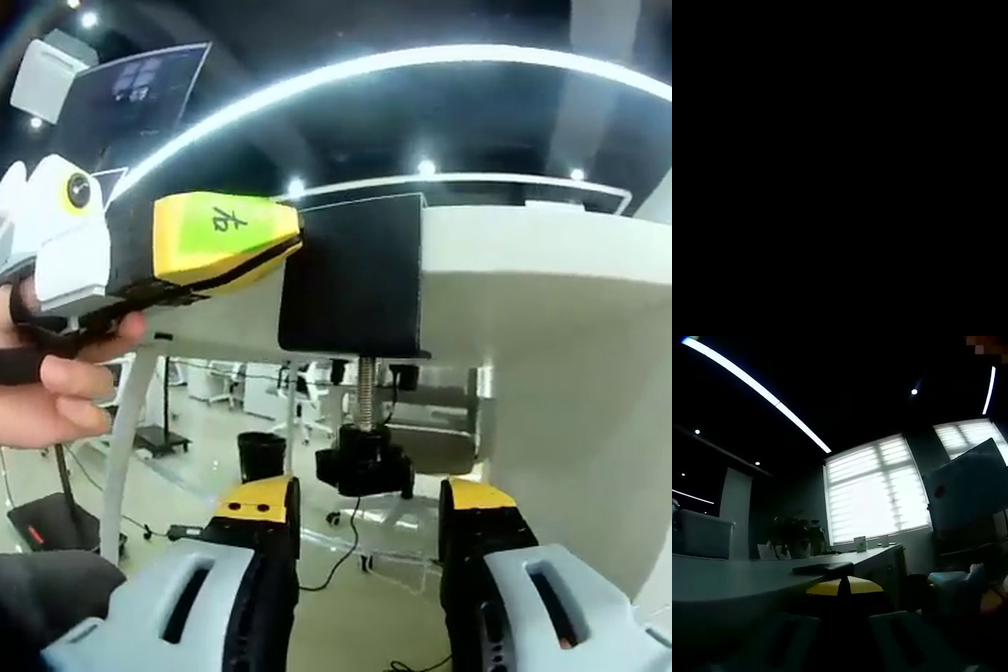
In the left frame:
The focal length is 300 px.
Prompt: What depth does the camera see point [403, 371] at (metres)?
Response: ~0.635 metres.

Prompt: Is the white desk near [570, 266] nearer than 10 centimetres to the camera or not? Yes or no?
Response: Yes.

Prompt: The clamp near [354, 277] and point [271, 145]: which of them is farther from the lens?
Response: Point [271, 145].

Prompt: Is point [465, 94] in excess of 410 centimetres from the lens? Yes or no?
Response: No.

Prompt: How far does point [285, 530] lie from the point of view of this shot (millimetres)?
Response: ~70 millimetres.

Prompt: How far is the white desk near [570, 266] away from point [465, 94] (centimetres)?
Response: ~281.8 centimetres.

